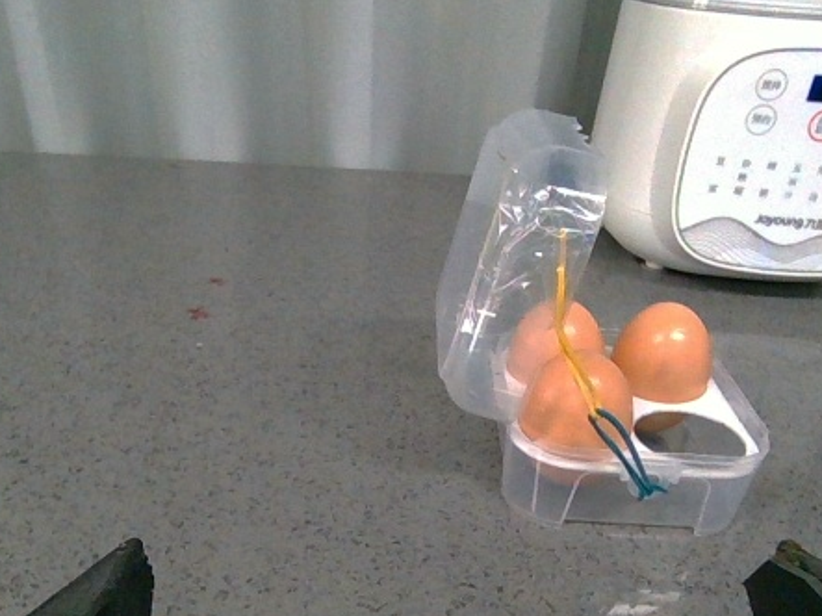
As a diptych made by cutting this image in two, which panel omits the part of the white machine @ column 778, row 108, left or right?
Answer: Left.
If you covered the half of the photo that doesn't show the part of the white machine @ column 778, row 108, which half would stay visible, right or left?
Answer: Right.
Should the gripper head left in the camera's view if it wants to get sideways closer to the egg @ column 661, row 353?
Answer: No.
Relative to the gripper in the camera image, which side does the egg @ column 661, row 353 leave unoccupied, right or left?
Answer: Left.
